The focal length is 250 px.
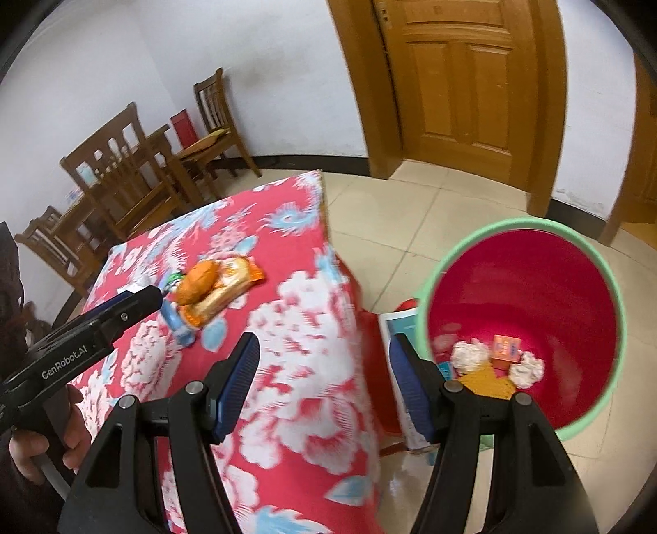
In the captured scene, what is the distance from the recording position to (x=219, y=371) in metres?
0.084

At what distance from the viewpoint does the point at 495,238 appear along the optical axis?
9.87 inches

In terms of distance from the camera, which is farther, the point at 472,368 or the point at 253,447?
the point at 472,368

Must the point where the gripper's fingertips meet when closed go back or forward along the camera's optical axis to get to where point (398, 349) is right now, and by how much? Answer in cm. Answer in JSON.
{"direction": "back", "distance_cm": 2.5}

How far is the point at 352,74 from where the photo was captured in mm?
919

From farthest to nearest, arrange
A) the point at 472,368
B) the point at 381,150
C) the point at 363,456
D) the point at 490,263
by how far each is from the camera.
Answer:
the point at 381,150, the point at 472,368, the point at 490,263, the point at 363,456

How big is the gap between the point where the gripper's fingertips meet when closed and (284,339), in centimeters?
9.4

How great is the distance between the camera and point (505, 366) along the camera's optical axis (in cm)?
31.6

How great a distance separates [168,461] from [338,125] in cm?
148.8

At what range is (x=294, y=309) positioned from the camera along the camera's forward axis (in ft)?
0.757

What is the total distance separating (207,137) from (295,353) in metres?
1.879

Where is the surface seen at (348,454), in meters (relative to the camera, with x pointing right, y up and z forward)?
(0.015, -0.124, 0.139)

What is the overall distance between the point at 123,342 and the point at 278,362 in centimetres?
25.9

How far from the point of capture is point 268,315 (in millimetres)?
234

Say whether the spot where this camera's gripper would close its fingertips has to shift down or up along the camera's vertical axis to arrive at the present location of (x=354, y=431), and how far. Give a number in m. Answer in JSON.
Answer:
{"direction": "down", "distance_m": 0.075}

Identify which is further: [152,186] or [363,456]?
[152,186]

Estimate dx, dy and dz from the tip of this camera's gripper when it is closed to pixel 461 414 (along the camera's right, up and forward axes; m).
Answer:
(0.040, -0.006, -0.070)

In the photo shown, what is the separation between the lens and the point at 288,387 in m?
0.182

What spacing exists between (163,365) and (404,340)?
0.256 m

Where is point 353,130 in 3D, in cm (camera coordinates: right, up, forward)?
(14.6, 76.9, 121.4)

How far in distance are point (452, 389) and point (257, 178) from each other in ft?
6.488

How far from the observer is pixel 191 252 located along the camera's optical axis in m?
0.350

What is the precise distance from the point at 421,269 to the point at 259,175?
1454 mm

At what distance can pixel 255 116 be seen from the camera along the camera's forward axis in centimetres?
147.3

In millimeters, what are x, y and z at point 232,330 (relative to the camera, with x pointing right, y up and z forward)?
(-93, -58, 232)

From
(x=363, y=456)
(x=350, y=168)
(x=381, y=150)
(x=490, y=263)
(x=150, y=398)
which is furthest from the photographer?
(x=350, y=168)

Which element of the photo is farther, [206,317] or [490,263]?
[490,263]
